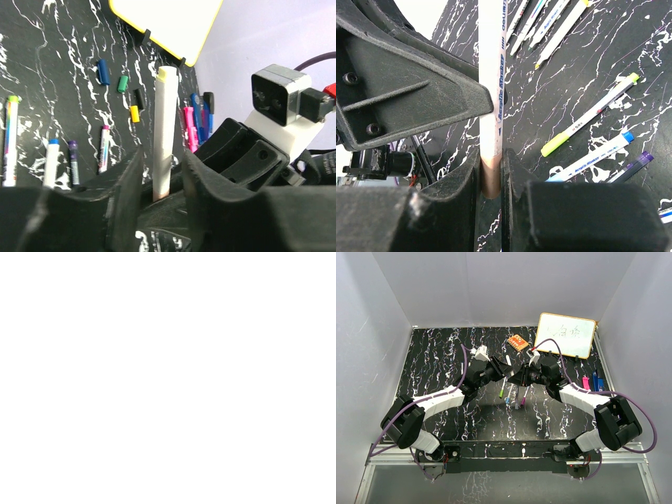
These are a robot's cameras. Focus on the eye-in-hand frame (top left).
(1) Edge to edge, how wide is the white marker at pixel (165,132)?
Solution: 13 millimeters
(2) Need depth of the white marker at pixel (165,132) from the camera.
Solution: 129 millimeters
